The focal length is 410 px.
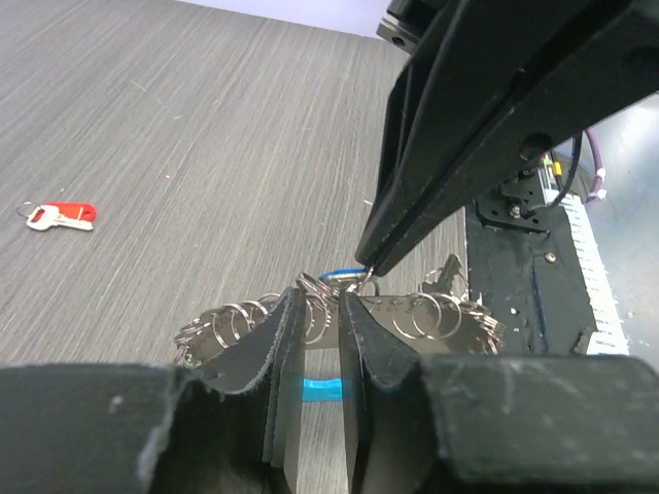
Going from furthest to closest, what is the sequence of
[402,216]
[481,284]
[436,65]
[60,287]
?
1. [481,284]
2. [60,287]
3. [402,216]
4. [436,65]

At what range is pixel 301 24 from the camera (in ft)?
2.01

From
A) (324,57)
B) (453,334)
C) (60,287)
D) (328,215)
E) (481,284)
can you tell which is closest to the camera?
(453,334)

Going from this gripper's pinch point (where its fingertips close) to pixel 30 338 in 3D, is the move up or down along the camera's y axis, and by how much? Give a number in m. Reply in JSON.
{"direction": "down", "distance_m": 0.043}

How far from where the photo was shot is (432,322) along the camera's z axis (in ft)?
0.63

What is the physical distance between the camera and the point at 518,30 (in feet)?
0.30

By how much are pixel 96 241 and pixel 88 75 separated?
25.9cm

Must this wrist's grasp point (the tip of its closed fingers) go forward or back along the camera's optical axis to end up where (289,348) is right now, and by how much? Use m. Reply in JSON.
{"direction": "back", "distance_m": 0.060}

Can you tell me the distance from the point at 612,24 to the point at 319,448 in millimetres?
250

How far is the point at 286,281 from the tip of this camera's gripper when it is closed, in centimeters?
18.1

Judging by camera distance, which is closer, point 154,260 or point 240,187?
point 154,260

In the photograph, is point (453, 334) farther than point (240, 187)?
No

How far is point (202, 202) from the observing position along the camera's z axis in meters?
0.37

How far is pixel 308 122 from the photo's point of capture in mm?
459

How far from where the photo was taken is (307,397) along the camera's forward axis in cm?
26.5

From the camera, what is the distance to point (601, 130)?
51.1 centimetres

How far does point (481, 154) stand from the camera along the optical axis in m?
0.12

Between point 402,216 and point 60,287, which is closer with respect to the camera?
point 402,216

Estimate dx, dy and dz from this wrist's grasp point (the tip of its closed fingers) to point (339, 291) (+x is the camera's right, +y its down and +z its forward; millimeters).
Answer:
(7, -1, 15)

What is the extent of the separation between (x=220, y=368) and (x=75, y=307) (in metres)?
0.27

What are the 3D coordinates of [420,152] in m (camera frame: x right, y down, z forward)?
(0.028, -0.030, 0.127)

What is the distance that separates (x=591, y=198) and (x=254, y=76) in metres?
0.41

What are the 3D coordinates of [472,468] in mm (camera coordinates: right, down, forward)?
(10, 16, 29)

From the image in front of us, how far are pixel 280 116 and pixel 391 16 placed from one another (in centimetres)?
32.0

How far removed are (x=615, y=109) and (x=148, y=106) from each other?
45.9cm

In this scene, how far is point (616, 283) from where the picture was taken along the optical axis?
0.36 metres

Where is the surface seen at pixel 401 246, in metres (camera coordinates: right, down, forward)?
(0.027, -0.001, 0.153)
